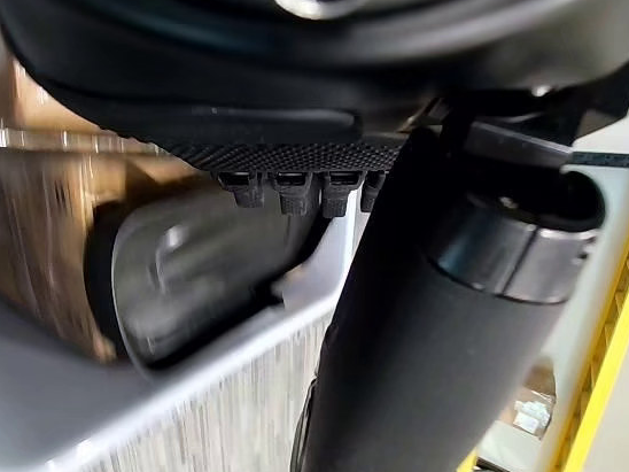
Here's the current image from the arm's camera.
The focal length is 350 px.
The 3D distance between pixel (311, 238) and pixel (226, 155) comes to 0.289 metres.
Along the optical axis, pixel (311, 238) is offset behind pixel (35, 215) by 0.127 metres.
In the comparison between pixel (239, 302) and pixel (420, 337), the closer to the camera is pixel (420, 337).
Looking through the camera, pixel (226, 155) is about 0.091 metres away.
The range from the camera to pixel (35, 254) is 0.262 metres.
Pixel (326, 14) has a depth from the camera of 0.041 metres.
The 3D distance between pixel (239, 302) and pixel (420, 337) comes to 0.269 metres.
